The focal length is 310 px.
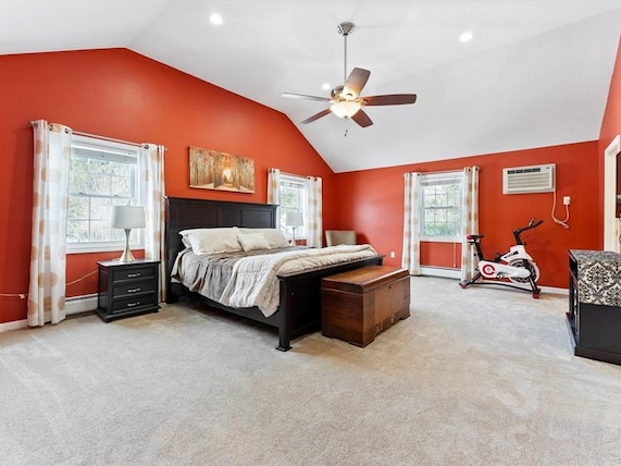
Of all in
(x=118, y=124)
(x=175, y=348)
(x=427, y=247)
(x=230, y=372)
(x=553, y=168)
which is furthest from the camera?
(x=427, y=247)

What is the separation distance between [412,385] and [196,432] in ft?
4.71

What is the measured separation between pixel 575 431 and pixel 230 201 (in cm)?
472

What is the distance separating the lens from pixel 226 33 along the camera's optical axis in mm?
3699

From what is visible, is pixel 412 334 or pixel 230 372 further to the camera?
pixel 412 334

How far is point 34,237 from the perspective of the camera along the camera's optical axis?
3.28 meters

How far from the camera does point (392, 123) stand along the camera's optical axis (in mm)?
5863

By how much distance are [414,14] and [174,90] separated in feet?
11.3

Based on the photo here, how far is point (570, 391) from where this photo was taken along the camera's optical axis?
213 cm

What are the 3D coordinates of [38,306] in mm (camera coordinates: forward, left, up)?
(3293, 2926, -791)

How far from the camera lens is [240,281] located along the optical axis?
10.3ft

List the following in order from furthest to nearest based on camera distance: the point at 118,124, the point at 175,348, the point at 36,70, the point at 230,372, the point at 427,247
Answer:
the point at 427,247 → the point at 118,124 → the point at 36,70 → the point at 175,348 → the point at 230,372

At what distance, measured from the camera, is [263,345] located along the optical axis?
114 inches

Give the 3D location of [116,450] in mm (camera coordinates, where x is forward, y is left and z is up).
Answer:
(1551, 979, -1098)

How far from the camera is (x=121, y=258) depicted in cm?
389

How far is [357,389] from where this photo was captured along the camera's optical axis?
213cm

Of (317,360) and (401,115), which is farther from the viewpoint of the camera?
(401,115)

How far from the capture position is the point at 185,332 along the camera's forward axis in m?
3.22

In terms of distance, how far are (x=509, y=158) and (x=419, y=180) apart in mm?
1619

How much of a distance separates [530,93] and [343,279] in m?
4.11

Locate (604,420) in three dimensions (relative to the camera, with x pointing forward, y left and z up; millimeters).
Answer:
(1809, -1706, -1091)

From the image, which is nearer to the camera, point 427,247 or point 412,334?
point 412,334

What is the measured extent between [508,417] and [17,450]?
105 inches
